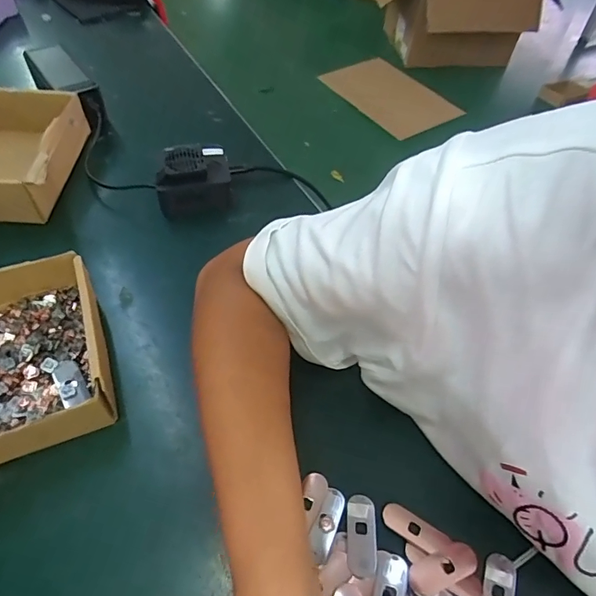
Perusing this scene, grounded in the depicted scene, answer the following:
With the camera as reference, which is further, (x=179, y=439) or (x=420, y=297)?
(x=179, y=439)

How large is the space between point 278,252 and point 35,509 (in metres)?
0.237

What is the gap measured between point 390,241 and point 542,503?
173mm

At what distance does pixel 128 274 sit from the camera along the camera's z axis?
42.8 centimetres

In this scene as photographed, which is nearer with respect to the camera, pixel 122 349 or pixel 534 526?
pixel 534 526

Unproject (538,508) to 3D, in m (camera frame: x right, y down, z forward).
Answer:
(0.139, 0.122, 0.259)

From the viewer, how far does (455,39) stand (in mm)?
2350

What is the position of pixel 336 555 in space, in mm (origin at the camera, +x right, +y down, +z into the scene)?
(25, 165, 285)

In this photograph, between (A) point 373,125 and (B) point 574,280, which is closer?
(B) point 574,280

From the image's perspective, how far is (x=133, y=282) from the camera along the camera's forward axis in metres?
0.423

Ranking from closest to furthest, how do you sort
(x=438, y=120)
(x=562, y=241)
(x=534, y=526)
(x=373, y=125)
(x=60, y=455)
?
(x=562, y=241), (x=534, y=526), (x=60, y=455), (x=373, y=125), (x=438, y=120)

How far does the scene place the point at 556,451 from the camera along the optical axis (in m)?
0.237

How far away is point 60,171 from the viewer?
450mm

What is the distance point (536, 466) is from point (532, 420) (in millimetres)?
30

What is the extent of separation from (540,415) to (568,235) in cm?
10.2

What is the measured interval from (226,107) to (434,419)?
48.5 centimetres

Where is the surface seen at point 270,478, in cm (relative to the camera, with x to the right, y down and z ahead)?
(-1.5, 9.7, 23.8)

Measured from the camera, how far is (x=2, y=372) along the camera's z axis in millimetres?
335

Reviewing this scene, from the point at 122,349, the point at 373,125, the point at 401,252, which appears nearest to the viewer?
the point at 401,252

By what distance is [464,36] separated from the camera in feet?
7.641

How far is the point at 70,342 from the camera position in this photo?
354 mm

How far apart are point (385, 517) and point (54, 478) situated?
22.9 centimetres

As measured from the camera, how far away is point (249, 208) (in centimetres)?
48.0
